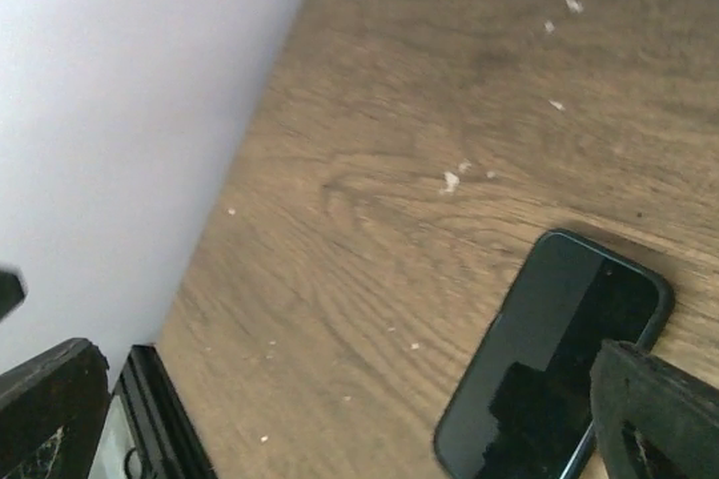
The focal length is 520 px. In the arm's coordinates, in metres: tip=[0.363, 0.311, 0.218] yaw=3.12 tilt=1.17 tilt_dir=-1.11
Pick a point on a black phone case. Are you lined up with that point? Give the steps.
Black phone case: at (655, 325)
Going straight down, the gripper lands at: (715, 431)
Offset right in the image ~ -0.007 m
Offset up in the image ~ 0.044 m
Image right, in the arm's axes = (cos(yaw), sin(yaw)) = (cos(3.12), sin(3.12)) = (-1.000, 0.022)
Image up, in the arm's axes = (-sin(yaw), cos(yaw)) = (-0.022, -1.000)
Move = offset right * image right + offset up * image up = -0.007 * (-1.000, 0.022) + 0.044 * (-0.022, -1.000) = (0.006, -0.044) m
Target = tip + move = (0.363, 0.311) + (0.006, -0.044) = (0.369, 0.267) m
Length of the move = sqrt(0.006**2 + (-0.044)**2) = 0.044 m
Lined up (within 0.02 m)? 0.044 >= 0.02, so no
